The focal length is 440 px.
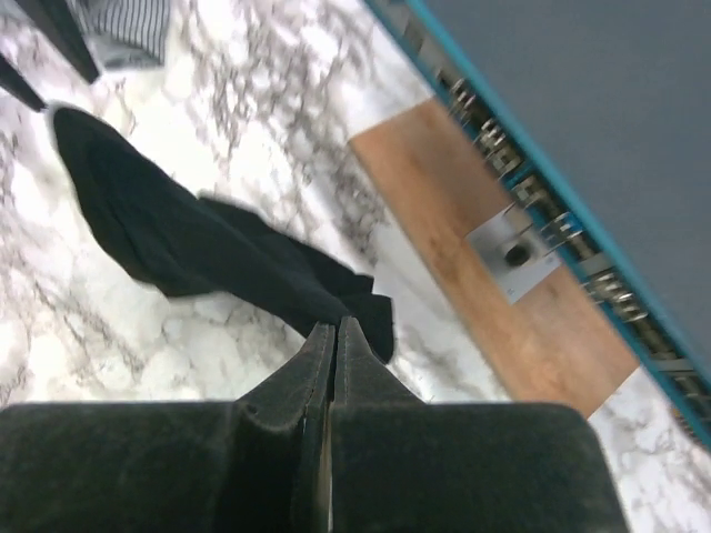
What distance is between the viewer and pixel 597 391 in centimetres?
53.9

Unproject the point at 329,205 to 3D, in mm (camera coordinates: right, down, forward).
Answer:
(-34, -72, 503)

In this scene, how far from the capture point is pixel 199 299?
44.2cm

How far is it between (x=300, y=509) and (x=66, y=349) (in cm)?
42.7

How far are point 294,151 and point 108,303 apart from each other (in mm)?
254

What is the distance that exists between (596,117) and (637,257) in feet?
0.28

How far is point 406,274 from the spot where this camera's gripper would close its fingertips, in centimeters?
36.9

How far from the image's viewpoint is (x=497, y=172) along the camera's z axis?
10.38 inches

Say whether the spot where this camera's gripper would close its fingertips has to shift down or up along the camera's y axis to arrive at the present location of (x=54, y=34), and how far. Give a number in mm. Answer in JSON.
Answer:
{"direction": "up", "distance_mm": 110}

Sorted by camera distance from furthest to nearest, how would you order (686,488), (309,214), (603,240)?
1. (686,488)
2. (309,214)
3. (603,240)

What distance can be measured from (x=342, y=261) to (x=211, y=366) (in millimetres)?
177

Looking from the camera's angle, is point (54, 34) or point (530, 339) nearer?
point (54, 34)

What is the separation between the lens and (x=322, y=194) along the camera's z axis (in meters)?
0.50

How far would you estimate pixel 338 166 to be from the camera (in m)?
0.52

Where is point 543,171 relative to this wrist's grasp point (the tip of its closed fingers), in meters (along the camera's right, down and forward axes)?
(0.107, -0.072, 0.087)

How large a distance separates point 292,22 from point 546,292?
1.516ft

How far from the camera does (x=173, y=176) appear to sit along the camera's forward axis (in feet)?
1.51

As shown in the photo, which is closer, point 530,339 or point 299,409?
point 299,409

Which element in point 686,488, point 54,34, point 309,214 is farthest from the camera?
point 686,488

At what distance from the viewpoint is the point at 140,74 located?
471 millimetres

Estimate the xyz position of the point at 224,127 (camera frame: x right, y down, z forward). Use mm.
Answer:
(-150, -159, 487)

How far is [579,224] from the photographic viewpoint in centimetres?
23.3

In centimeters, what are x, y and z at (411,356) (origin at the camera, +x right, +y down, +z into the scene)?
(6.0, 10.0, 49.4)

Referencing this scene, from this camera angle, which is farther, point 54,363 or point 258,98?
point 258,98

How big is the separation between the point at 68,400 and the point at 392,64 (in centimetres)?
52.4

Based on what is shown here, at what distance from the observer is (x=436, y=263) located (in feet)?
1.68

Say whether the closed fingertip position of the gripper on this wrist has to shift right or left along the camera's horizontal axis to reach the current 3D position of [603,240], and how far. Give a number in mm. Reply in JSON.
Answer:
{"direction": "right", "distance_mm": 134}
